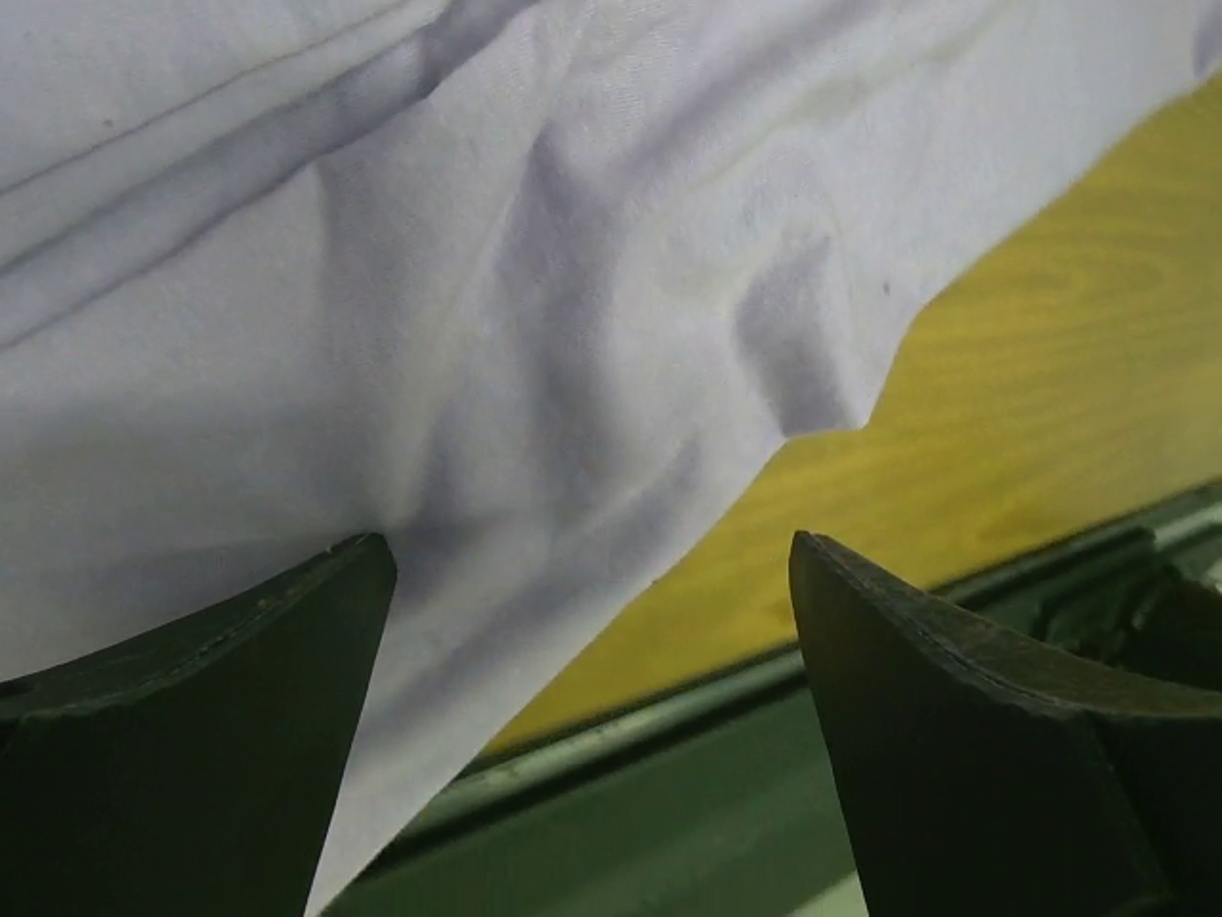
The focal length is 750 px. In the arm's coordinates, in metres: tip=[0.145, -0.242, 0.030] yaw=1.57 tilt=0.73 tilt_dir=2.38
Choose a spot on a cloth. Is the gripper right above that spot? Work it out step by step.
Cloth: at (485, 281)
Going straight down, the gripper lands at: (534, 508)
Offset right in the picture ≈ -0.009 m
Offset up in the picture ≈ 0.051 m
Picture right, in the arm's axes = (cos(yaw), sin(yaw)) = (cos(1.57), sin(1.57)) = (0.001, 1.000)
Picture up, in the arm's axes = (-sin(yaw), cos(yaw)) = (-1.000, 0.001)
Move = offset right × picture right + offset up × picture up = -0.009 × (0.001, 1.000) + 0.051 × (-1.000, 0.001) = (-0.051, -0.009) m
Goal = tip + move = (0.145, -0.242) + (-0.051, -0.009) = (0.094, -0.251) m
Length of the move = √((-0.051)² + (-0.009)²) = 0.052 m
Lined up (within 0.02 m)? 0.052 ≥ 0.02, so no
